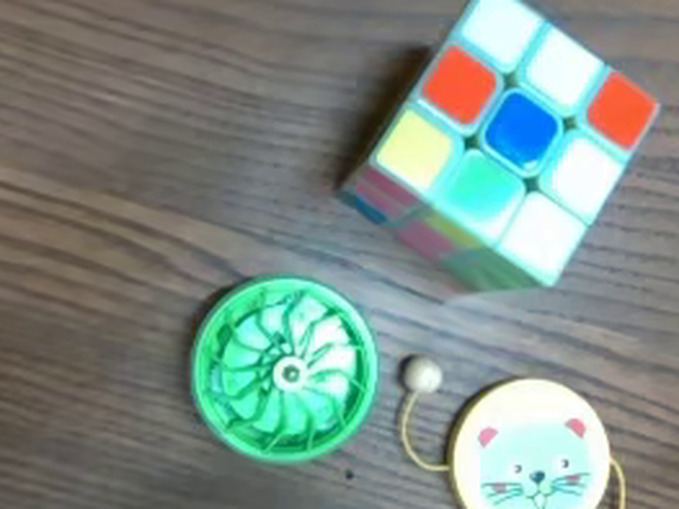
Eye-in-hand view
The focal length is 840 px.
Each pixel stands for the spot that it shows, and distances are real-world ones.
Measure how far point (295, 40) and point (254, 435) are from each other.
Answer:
119 mm
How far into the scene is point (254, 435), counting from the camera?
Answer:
228 mm
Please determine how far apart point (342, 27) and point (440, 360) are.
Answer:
106 mm
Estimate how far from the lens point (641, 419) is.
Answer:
267 mm
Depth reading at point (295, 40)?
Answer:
260 mm
